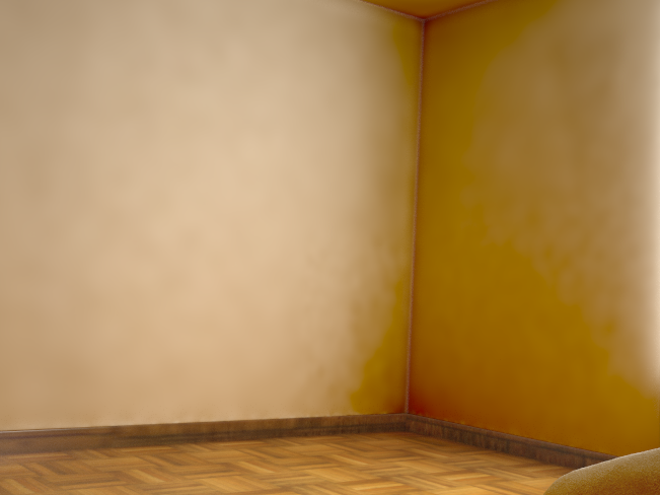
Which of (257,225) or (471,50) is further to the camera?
(471,50)

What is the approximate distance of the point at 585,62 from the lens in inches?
177

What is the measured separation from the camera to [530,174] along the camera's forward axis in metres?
4.72

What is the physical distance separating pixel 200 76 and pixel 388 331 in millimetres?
1849

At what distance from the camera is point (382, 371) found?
523 centimetres

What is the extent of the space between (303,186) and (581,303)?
157 centimetres

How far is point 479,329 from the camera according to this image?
4934mm

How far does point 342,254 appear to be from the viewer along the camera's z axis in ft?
16.6

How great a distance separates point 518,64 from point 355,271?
145 centimetres

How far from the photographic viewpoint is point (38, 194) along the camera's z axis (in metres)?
3.99

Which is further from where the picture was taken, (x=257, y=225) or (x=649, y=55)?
(x=257, y=225)

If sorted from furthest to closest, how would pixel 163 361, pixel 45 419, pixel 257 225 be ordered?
pixel 257 225 → pixel 163 361 → pixel 45 419

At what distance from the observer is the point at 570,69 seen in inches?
180

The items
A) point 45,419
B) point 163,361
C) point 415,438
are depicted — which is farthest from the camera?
point 415,438

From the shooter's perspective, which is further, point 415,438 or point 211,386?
point 415,438

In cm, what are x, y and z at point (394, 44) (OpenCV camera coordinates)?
(39, -122, 532)

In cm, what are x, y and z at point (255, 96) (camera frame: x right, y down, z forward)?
(-39, -80, 471)

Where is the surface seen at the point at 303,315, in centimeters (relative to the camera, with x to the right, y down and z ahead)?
(-14, 37, 489)

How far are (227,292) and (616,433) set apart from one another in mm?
1985

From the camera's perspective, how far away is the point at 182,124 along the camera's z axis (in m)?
4.44

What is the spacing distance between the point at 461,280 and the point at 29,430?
242cm

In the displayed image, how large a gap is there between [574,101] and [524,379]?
56.6 inches

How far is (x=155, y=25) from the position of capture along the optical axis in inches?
171
